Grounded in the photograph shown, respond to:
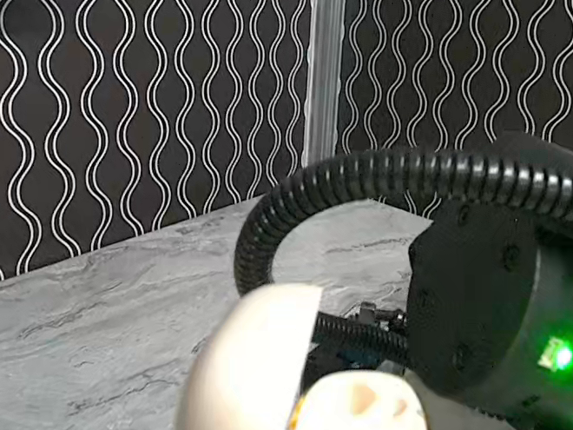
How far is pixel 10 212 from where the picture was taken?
2.105 ft

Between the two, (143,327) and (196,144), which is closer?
(143,327)

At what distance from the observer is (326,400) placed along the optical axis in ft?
0.273

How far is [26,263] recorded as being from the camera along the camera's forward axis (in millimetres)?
666

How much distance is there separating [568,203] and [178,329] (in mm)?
455

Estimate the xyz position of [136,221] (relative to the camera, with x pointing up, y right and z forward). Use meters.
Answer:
(-0.005, -0.179, 0.754)

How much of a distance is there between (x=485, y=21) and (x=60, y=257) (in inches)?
22.93

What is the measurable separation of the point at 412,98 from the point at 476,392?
0.740m

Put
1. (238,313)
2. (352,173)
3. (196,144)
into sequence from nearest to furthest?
(238,313) → (352,173) → (196,144)

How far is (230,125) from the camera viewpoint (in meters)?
0.829

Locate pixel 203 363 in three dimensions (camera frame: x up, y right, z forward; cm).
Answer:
(-1.9, -1.1, 8.3)

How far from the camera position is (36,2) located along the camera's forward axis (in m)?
0.608

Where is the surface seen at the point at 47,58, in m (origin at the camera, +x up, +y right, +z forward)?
(0.152, -0.239, 0.629)

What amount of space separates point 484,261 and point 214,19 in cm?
68.2

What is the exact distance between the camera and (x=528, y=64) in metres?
0.700

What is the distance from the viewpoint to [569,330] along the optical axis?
0.128 metres

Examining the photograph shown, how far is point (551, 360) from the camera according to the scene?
0.129 metres

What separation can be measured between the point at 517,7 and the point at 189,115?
43.9 cm

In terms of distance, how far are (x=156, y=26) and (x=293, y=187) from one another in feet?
2.066

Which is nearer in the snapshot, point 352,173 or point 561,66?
point 352,173

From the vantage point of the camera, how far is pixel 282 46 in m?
0.864

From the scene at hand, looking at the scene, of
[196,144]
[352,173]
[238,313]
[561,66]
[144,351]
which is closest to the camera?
[238,313]
